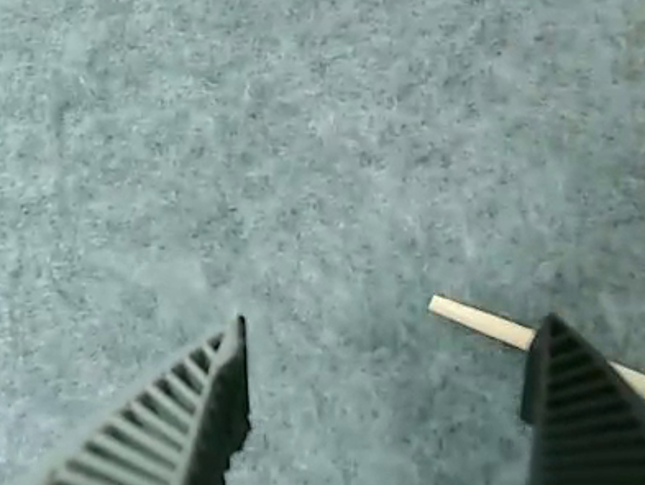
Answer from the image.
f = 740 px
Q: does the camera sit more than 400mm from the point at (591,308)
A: No.
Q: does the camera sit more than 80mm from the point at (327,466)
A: Yes.
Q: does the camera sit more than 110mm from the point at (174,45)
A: Yes.
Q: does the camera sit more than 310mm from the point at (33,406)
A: No.
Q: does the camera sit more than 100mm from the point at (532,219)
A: Yes.
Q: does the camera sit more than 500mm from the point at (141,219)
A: No.
